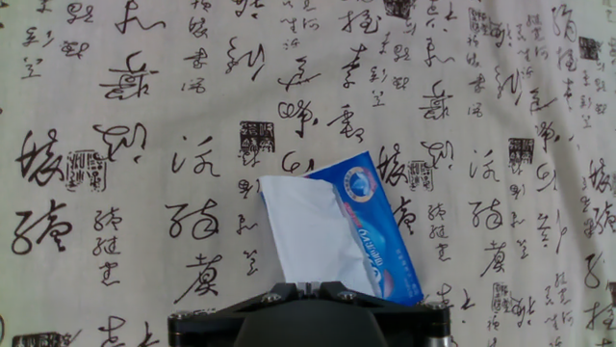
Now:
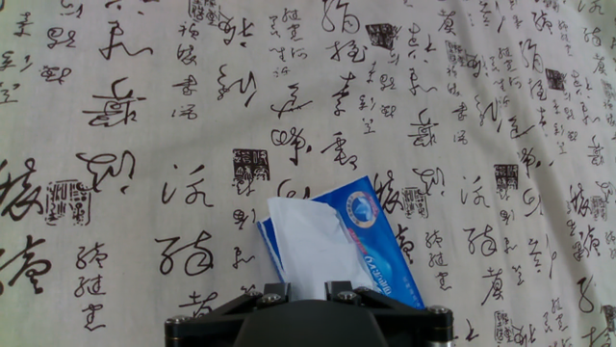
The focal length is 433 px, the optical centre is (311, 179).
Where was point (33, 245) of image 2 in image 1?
[56, 208]
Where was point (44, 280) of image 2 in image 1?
[66, 239]
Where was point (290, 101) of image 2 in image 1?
[297, 75]
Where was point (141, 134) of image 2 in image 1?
[152, 107]
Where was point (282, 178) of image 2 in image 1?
[287, 150]
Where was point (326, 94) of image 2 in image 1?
[336, 67]
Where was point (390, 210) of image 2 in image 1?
[394, 183]
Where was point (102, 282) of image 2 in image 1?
[117, 243]
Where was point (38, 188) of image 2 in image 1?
[60, 157]
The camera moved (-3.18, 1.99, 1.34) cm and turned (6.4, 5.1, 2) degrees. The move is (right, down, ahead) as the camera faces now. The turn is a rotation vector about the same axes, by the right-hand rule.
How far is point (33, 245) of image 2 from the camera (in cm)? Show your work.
In image 1: (56, 208)
Lens distortion: small
Corrected for the turn = (56, 208) rotated by (-6.4, -5.1, -2) degrees = (-1, 271)
Shift in x = -1 − 33 = -34 px
Pixels from centre = -1 − 311 = -312 px
Depth = (focal length × move right − pixels from centre × move ahead) / shift = (433 × (-3.18) − (-312) × 1.34) / (-34) = (-1376.94 − (-418.08)) / (-34) = -958.86 / (-34) = 28.2 cm
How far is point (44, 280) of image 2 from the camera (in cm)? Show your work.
In image 1: (66, 239)
Lens distortion: small
Corrected for the turn = (66, 239) rotated by (-6.4, -5.1, -2) degrees = (9, 304)
Shift in x = 9 − 44 = -35 px
Pixels from centre = 9 − 311 = -302 px
Depth = (focal length × move right − pixels from centre × move ahead) / shift = (433 × (-3.18) − (-302) × 1.34) / (-35) = (-1376.94 − (-404.68)) / (-35) = -972.26 / (-35) = 27.8 cm
